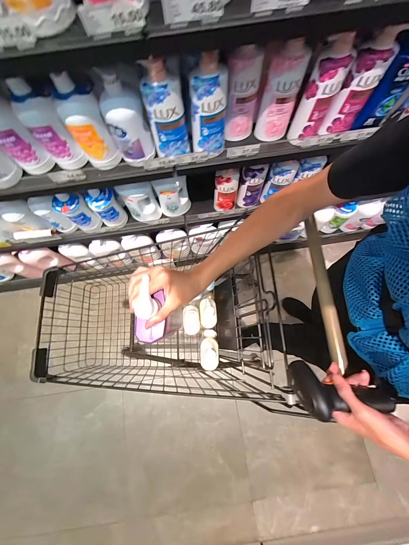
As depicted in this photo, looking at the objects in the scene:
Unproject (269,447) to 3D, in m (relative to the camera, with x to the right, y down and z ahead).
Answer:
(0.324, 0.870, 1.102)

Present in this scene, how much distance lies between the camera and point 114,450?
3.876 ft

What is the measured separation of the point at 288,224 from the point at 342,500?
4.929 ft

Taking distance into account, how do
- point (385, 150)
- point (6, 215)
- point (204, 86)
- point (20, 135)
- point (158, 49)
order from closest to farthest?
point (385, 150)
point (158, 49)
point (204, 86)
point (20, 135)
point (6, 215)

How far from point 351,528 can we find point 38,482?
1540 millimetres

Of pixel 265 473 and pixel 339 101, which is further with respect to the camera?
pixel 265 473

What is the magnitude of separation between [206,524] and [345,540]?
25.10 inches

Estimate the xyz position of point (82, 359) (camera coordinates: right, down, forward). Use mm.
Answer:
(-442, 316, 805)

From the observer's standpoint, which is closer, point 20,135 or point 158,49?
point 158,49

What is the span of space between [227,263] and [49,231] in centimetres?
84.2

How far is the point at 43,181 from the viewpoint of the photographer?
2.081 feet

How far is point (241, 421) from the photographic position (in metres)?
1.164

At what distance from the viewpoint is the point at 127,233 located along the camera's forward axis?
969 millimetres

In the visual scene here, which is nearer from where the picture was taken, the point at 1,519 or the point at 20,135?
the point at 20,135

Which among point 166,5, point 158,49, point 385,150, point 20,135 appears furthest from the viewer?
point 20,135

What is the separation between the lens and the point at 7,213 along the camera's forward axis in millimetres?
792

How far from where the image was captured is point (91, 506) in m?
1.121

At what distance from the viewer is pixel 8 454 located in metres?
1.172

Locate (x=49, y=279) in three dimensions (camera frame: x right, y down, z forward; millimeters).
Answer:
(-461, 19, 662)

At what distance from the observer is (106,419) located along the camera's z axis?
47.08 inches

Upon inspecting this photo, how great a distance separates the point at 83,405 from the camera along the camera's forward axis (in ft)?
3.973

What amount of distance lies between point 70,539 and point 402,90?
7.056 feet

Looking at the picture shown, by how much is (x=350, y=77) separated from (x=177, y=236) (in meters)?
0.782
